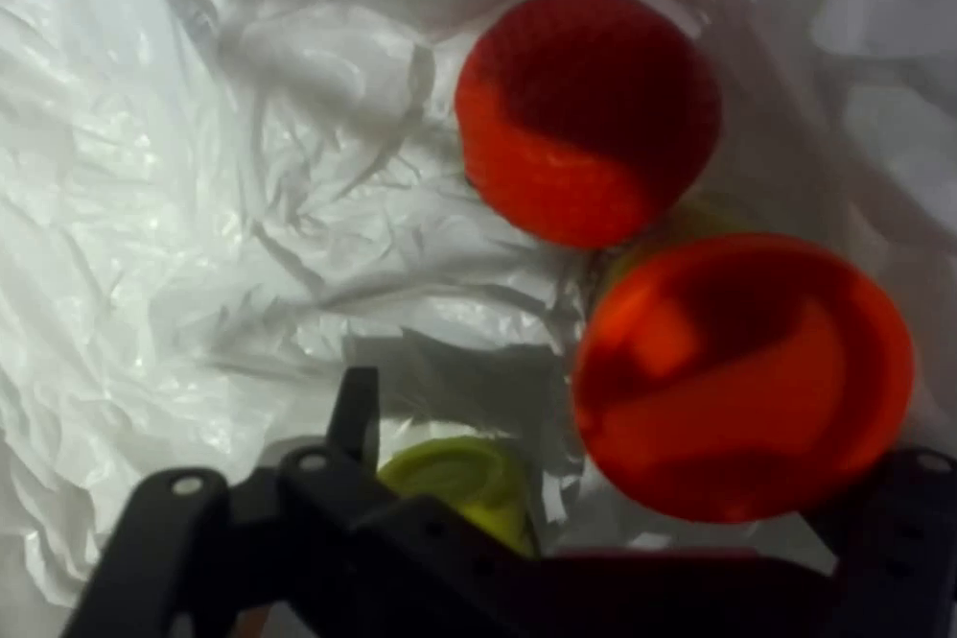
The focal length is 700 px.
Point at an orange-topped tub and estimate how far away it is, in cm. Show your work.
Position in the image: (740, 378)
Opposite edges: (573, 394), (912, 360)
Apparent size = √((912 - 573)² + (394 - 360)²) = 341 px
Actual size ≈ 5.2 cm
Depth = focal length · actual size / apparent size = 700 · 5.2 / 341 = 10.7 cm
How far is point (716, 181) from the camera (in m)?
0.137
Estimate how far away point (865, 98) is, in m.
0.118
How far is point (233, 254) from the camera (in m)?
0.161
